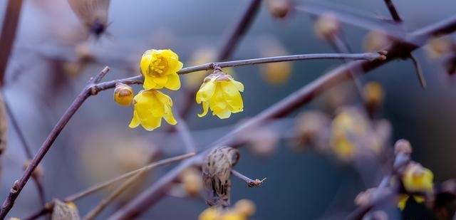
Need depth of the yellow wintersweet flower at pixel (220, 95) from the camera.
0.420 meters
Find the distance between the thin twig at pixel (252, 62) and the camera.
0.399 meters
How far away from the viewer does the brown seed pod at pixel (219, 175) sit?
0.442 meters
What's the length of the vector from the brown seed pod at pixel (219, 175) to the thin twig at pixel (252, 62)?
0.076 meters
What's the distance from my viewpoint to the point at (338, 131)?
0.652 meters
